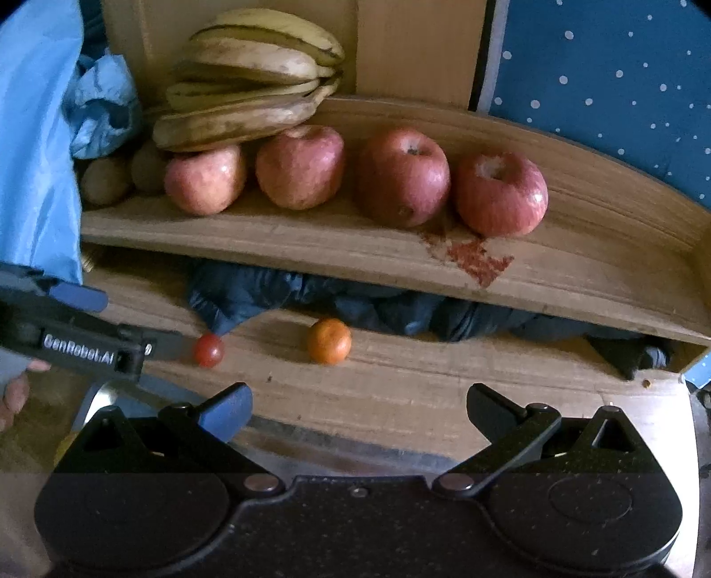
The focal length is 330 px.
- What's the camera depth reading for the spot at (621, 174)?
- From where the picture was taken, the spot at (621, 174) is about 20.0 cm away.
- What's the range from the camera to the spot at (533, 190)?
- In camera coordinates, the spot at (533, 190) has a depth of 18.3 cm.
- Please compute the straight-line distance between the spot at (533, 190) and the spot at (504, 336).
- A string stretched from the spot at (533, 190) to the spot at (504, 336) would measure 12.3 cm.
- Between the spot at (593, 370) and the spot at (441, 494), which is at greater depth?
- Seen from the camera, of the spot at (593, 370) and the spot at (441, 494) the further one is the spot at (593, 370).
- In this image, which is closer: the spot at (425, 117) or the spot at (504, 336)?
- Of the two, the spot at (425, 117) and the spot at (504, 336), the one nearest the camera is the spot at (425, 117).
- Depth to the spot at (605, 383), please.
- From the viewpoint of this photo, the spot at (605, 383) is 22.7 cm away.
